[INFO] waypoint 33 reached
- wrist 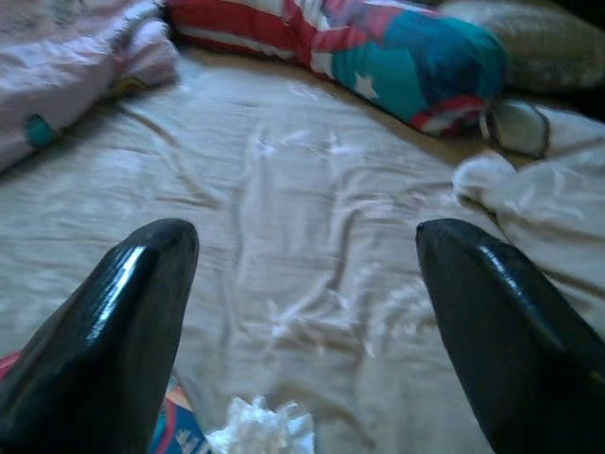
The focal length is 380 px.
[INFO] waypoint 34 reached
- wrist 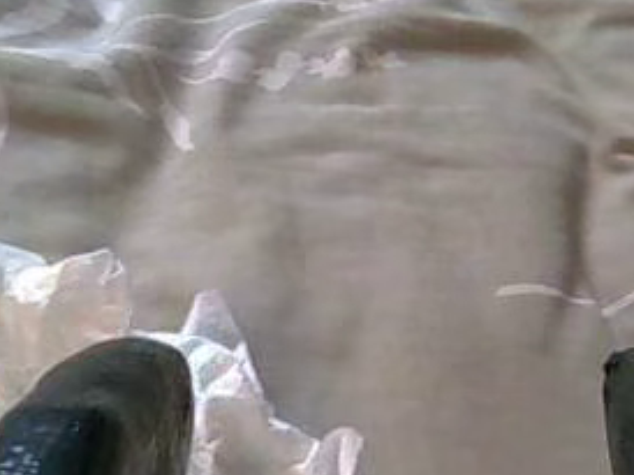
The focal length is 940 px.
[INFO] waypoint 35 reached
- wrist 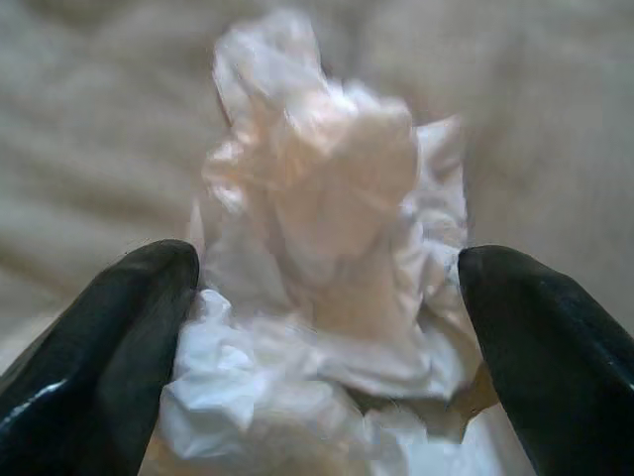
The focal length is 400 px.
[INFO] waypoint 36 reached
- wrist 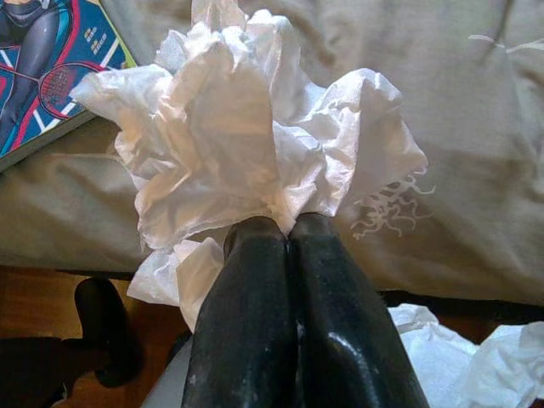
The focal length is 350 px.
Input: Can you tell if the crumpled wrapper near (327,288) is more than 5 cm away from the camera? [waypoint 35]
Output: Yes.
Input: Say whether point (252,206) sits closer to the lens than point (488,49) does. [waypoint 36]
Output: Yes.
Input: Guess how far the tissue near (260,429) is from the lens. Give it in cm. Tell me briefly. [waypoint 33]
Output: Along the camera's viewing axis, the tissue near (260,429) is 33 cm out.
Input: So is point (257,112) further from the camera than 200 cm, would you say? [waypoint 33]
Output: No.
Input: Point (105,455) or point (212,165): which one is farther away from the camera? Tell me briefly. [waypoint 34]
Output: Between point (105,455) and point (212,165), the greater distance from the camera belongs to point (212,165).
